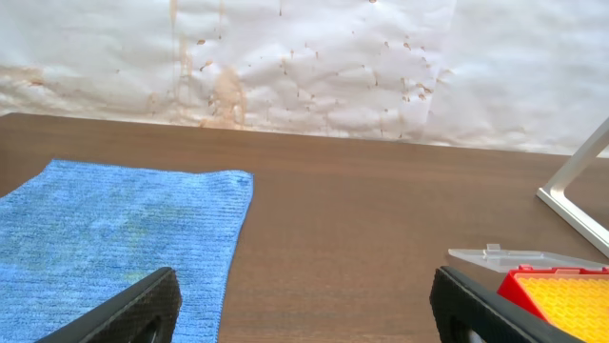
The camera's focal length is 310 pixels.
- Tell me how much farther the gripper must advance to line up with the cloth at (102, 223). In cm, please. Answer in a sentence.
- For the fingertips to be even with the cloth at (102, 223), the arm must advance 20.1cm.
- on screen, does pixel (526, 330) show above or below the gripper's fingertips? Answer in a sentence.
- Pixel (526, 330) appears below the gripper's fingertips in the photo.
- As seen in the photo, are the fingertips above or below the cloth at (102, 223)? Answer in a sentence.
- In the photo, the fingertips are below the cloth at (102, 223).
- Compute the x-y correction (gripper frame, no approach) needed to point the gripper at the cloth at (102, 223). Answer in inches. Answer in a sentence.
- The alignment correction needed for the cloth at (102, 223) in the gripper's frame is 9.3in left and 5.2in down.
